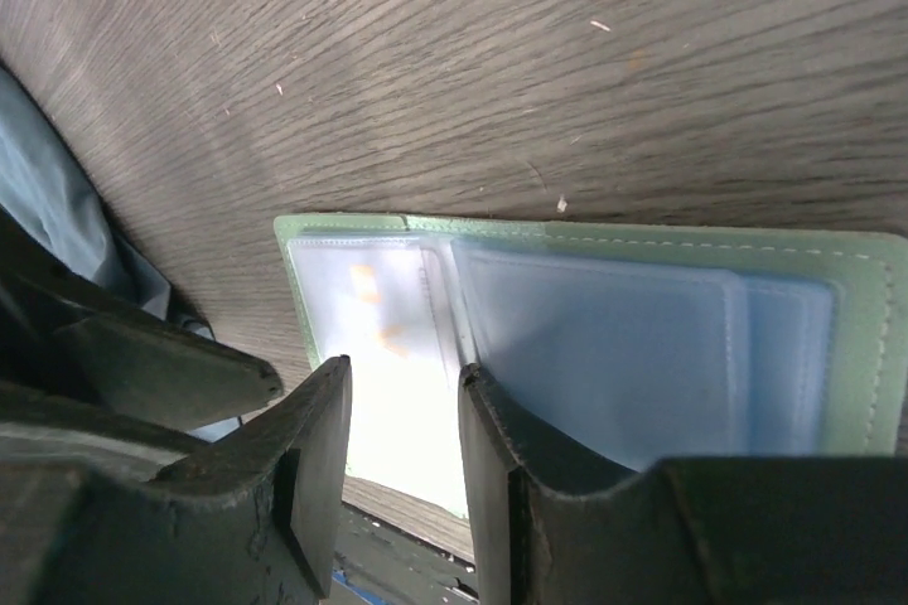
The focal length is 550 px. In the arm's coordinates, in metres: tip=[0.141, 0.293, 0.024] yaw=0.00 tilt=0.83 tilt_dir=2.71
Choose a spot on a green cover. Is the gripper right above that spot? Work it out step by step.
Green cover: at (868, 264)
Going straight down, the gripper lands at: (426, 360)
Gap right in the picture ~ 0.082 m
Gap up in the picture ~ 0.058 m
Picture right, in the arm's axes = (cos(yaw), sin(yaw)) = (cos(0.00), sin(0.00)) = (1.000, 0.000)
Picture up, in the arm's axes = (-sin(yaw), cos(yaw)) = (0.000, 1.000)
Move = gap right * picture right + gap up * picture up = 0.082 * (1.000, 0.000) + 0.058 * (0.000, 1.000) = (0.082, 0.058) m
Goal = tip + move = (0.141, 0.293) + (0.082, 0.058) = (0.223, 0.351) m
Length of the move = sqrt(0.082**2 + 0.058**2) = 0.100 m
Lined up (within 0.02 m)? 0.100 >= 0.02, so no
